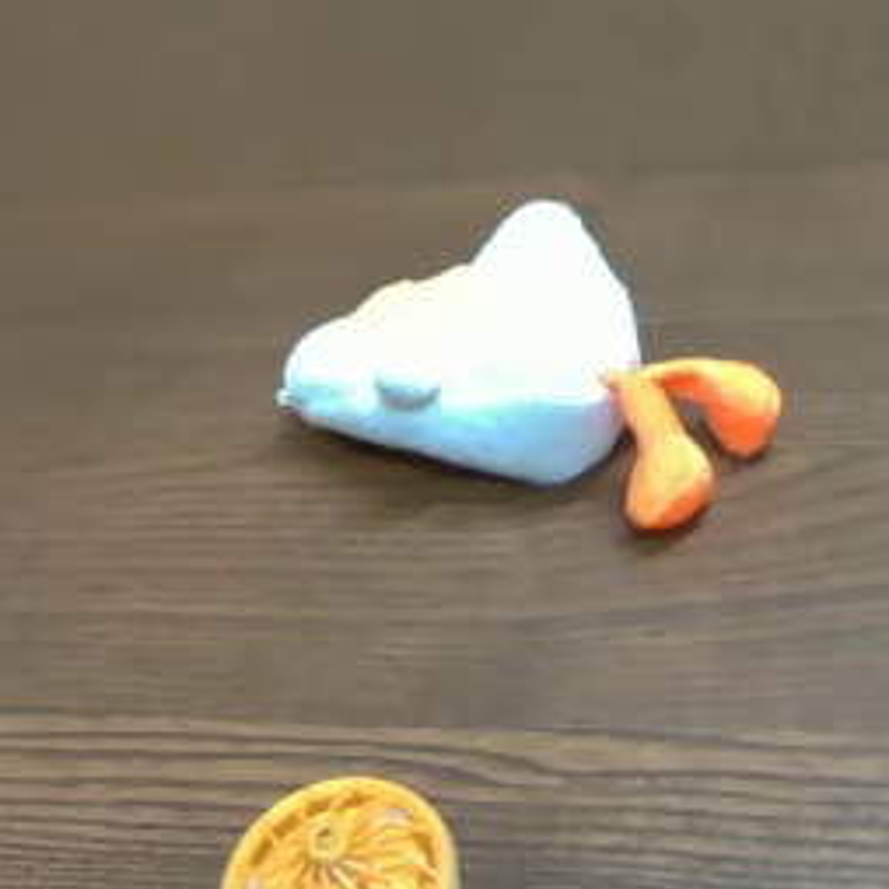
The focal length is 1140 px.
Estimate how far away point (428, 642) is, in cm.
33.1
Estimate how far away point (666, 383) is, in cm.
38.6
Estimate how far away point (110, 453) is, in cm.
43.0
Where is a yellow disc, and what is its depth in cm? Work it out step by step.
Position in the image: (344, 859)
Opposite edges: (232, 862), (456, 862)
Apparent size = 456 - 232 = 224 px
Physical size: about 4.9 cm
Distance from the camera = focal length * physical size / apparent size = 1140 * 4.9 / 224 = 24.9 cm
